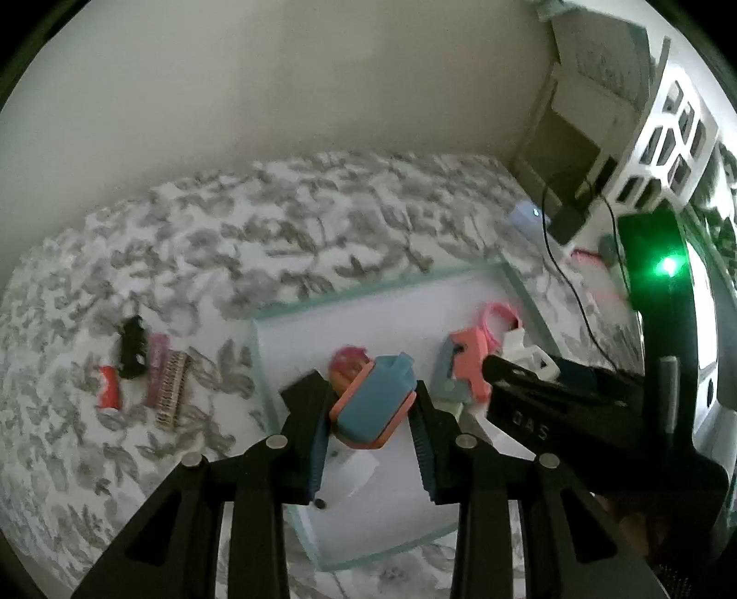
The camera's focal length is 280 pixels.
The distance between the lens and the point at (388,156) is 44.6 centimetres.
Seen from the camera, the point at (346,507) lies at a depth of 19.6 centimetres.
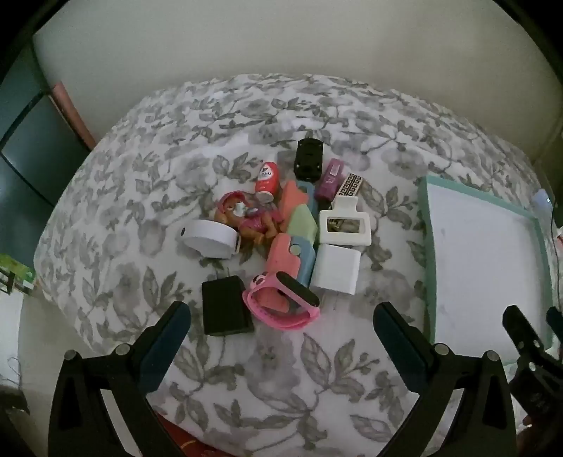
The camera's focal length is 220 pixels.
The distance between the lens and the point at (416,157) is 25.7 centimetres.
Seen from the camera, the point at (349,370) lies at a depth of 16.8 centimetres.
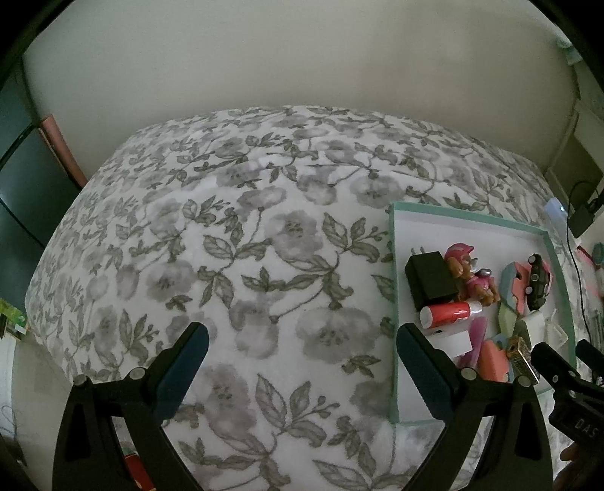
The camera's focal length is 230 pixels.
The distance between the lens and the point at (238,422) is 17.1 centimetres.
Seen from the camera, the point at (251,164) lies at a depth of 33.7 centimetres.
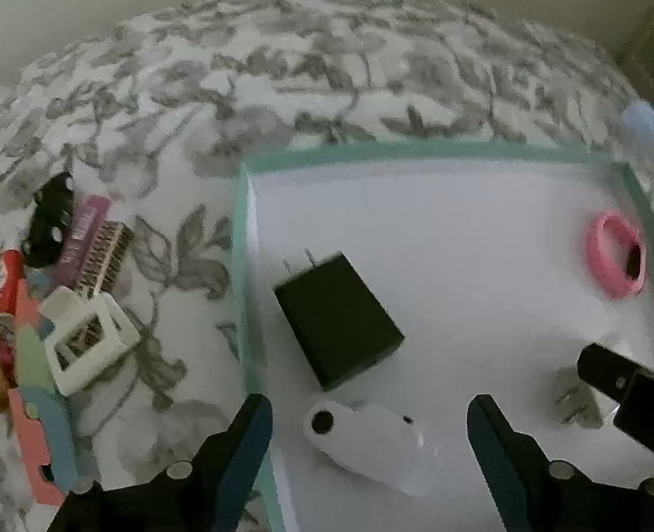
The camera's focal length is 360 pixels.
The distance between the lens and the point at (131,155) is 22.8 centimetres.
Seen from the camera, the point at (606,67) lies at a depth of 32.3 centimetres.
